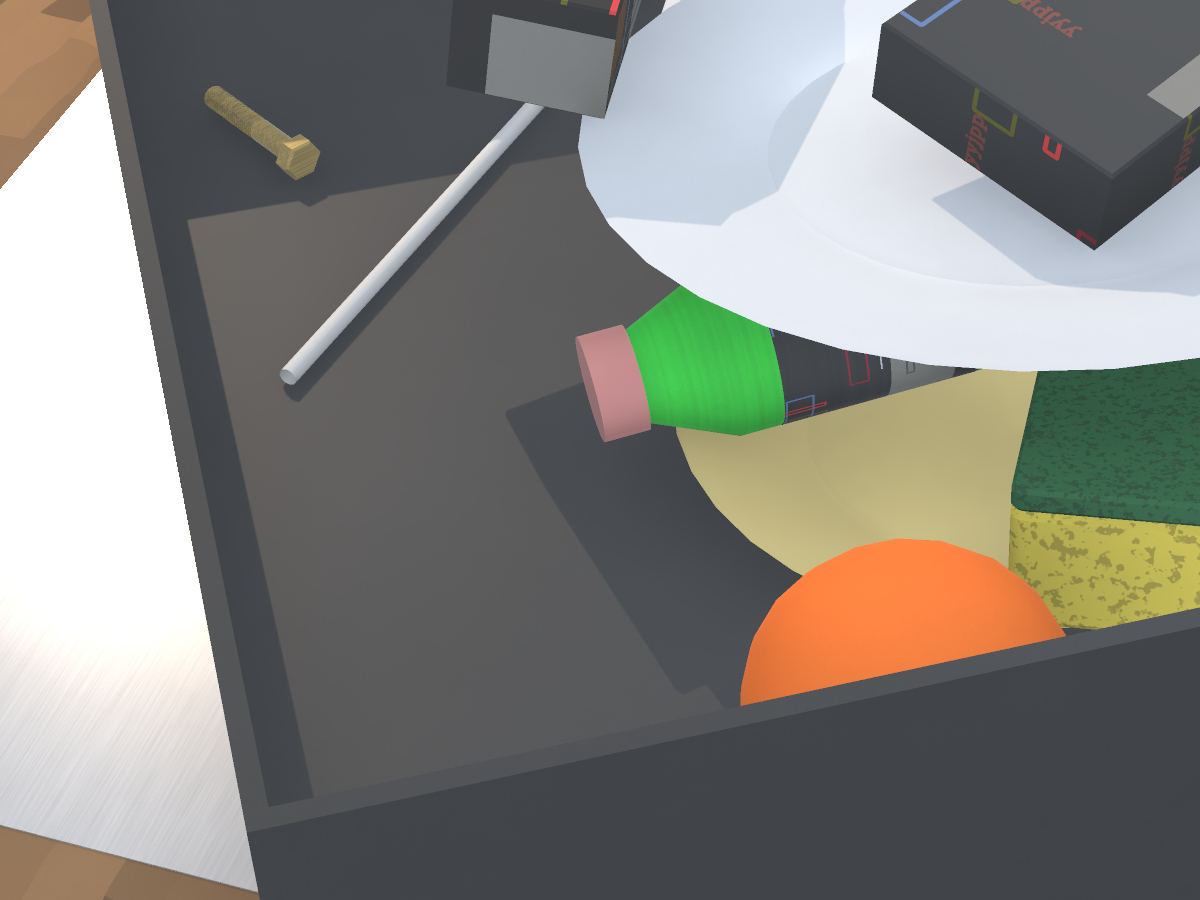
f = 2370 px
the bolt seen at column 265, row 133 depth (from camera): 30.8in
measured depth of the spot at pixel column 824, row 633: 20.5in
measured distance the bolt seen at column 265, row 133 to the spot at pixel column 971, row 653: 14.3in
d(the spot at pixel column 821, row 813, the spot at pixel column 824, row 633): 4.6in
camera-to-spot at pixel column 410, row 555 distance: 25.6in
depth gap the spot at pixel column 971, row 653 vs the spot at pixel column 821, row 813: 4.1in
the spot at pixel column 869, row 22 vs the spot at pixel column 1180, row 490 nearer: the spot at pixel column 1180, row 490
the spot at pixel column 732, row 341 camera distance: 24.8in
